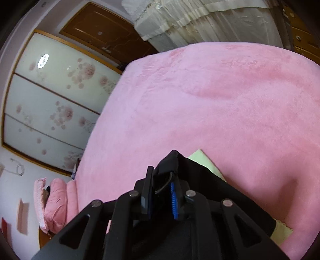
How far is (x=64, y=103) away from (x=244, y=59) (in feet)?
6.47

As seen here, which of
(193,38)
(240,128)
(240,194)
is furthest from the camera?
(193,38)

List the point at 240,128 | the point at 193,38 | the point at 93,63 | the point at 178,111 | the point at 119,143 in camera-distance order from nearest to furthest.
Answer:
the point at 240,128 → the point at 178,111 → the point at 119,143 → the point at 193,38 → the point at 93,63

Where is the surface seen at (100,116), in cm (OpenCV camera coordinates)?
(-60.2, -20.3, 111.3)

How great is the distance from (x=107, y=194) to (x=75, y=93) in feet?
5.19

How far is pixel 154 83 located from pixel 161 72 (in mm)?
61

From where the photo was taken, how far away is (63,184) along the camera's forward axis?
1025 mm

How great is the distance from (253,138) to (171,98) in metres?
0.27

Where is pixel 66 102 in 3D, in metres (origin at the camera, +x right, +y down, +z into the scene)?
(-1.353, -0.497, 1.347)

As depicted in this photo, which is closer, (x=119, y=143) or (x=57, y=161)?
(x=119, y=143)

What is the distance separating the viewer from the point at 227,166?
19.1 cm

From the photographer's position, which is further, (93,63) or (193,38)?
(93,63)

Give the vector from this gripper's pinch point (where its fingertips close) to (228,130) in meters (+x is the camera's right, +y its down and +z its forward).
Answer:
(0.130, -0.049, 0.083)

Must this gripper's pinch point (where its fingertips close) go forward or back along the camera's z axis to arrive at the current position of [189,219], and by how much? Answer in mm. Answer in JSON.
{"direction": "back", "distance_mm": 69}

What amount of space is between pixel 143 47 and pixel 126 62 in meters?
0.47

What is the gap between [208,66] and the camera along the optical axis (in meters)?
0.30

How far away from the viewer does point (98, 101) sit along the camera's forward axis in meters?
1.65

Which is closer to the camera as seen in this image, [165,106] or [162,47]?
[165,106]

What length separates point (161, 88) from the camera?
17.50 inches

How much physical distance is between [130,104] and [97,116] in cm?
141.8

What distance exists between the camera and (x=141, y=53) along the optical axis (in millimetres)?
1946

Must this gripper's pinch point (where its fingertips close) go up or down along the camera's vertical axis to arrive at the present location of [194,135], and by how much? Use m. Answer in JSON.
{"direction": "up", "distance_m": 0.041}

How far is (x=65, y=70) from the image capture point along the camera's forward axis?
3.605 feet

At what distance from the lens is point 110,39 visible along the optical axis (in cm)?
149.4

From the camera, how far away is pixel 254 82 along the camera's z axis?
18.6 cm

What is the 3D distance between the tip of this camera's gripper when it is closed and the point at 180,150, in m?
0.16

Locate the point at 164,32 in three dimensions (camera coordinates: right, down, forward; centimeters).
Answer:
(4.3, -116.4, 99.1)
